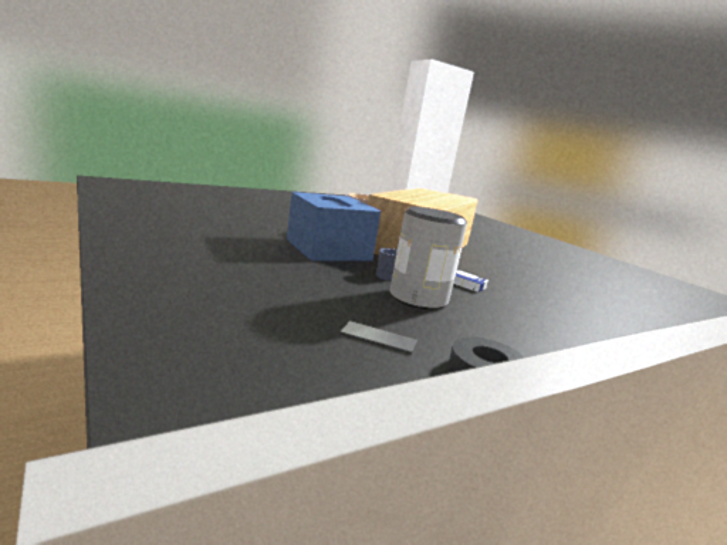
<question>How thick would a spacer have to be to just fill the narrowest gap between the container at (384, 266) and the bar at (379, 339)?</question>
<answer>around 6.6 in</answer>
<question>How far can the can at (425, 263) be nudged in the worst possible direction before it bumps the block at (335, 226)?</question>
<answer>around 4.5 in</answer>
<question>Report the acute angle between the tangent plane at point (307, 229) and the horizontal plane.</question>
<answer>around 89 degrees</answer>
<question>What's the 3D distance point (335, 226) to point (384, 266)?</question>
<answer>around 3.8 in</answer>
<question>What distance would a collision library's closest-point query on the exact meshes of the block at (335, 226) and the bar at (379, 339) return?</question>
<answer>around 8.2 in</answer>
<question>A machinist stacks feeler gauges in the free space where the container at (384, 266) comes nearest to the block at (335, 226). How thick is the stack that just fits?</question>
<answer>around 2.2 in</answer>
